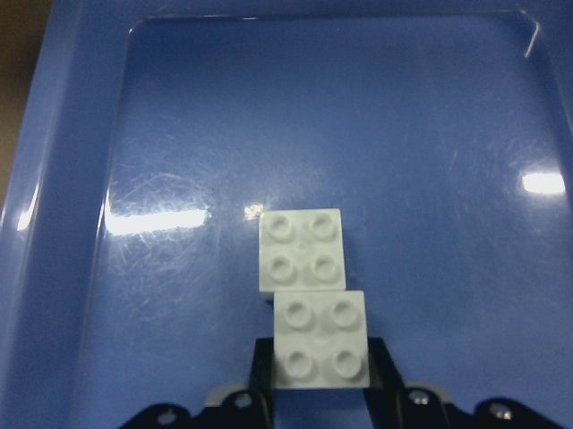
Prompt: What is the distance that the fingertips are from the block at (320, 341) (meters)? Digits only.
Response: 0.022

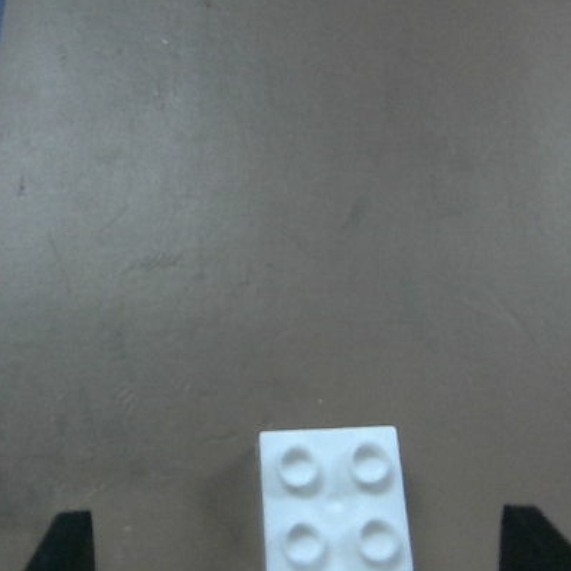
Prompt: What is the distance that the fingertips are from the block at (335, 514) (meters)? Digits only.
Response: 0.018

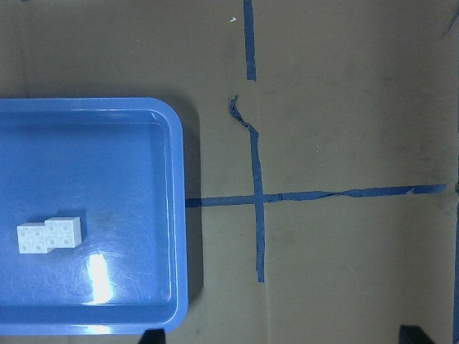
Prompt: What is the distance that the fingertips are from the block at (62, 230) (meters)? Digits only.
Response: 0.352

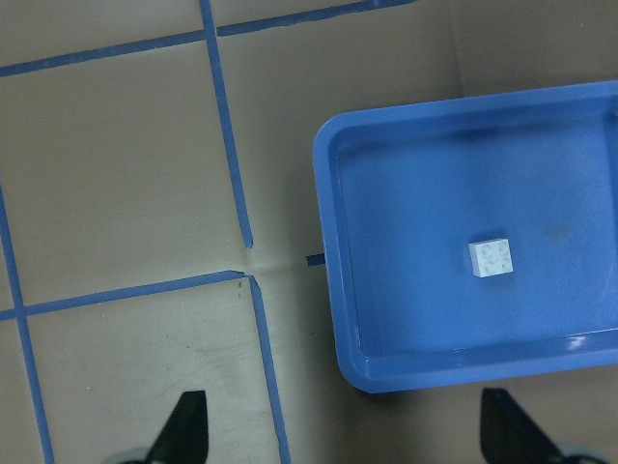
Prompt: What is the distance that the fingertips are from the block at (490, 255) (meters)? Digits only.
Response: 0.313

